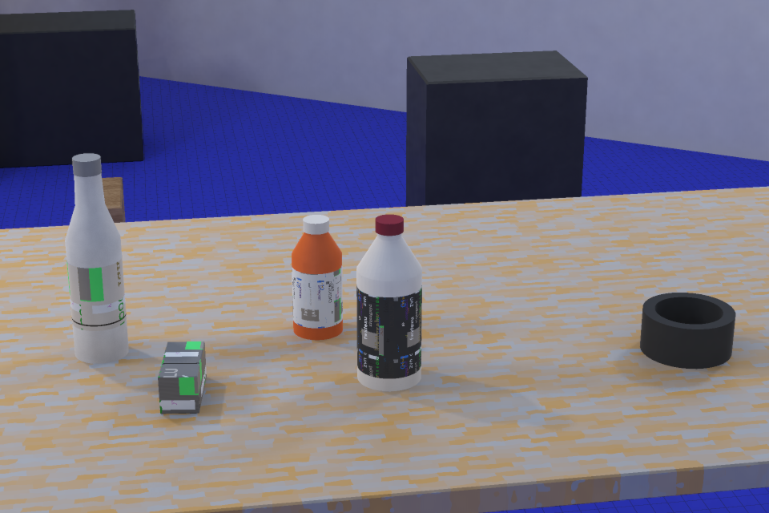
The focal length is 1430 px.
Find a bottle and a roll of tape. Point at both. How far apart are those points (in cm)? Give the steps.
Bottle: pixel (389, 310), depth ≈ 149.1 cm
Roll of tape: pixel (687, 338), depth ≈ 156.5 cm
Offset across the image ≈ 32.9 cm
Depth offset = 156.5 − 149.1 = 7.4 cm
Distance = √(offset across the image² + depth offset²) = √(32.9² + 7.4²) = 33.7 cm
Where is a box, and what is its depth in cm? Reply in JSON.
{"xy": [182, 377], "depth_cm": 146.3}
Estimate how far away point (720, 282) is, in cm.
180.7
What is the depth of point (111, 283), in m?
1.563
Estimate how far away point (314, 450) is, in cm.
140.7
